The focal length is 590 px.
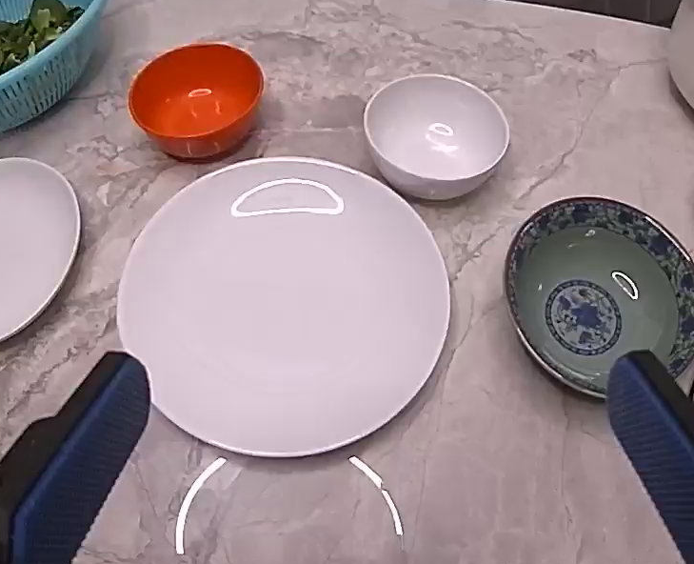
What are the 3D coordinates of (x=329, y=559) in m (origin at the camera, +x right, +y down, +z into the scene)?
(-0.011, 0.163, 0.313)

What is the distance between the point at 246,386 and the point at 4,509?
0.978ft

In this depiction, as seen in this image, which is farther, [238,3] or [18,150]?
[238,3]

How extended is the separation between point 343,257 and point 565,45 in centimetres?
34.3

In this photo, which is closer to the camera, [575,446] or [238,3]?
[575,446]

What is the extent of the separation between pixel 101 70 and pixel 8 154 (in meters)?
0.126

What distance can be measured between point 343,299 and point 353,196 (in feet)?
0.285

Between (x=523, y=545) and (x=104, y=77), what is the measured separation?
52.2 centimetres

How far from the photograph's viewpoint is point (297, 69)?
0.507 metres

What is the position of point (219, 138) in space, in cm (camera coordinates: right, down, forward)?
(-9.6, -10.5, 41.8)

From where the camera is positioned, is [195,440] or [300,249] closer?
[195,440]

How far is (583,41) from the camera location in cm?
53.9

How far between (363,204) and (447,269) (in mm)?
80

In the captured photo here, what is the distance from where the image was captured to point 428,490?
13.11 inches

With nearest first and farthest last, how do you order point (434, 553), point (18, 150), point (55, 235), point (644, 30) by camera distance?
point (434, 553)
point (55, 235)
point (18, 150)
point (644, 30)

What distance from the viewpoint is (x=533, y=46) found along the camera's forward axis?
532 millimetres

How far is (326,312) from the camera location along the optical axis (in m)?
0.389

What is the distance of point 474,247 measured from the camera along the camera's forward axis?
416mm

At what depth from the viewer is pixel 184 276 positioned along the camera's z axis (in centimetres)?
40.2

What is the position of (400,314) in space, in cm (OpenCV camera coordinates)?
(3.5, 2.2, 38.7)

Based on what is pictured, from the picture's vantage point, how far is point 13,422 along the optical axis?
13.56 inches

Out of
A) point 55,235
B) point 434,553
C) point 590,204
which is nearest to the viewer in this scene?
point 434,553

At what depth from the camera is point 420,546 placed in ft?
1.038
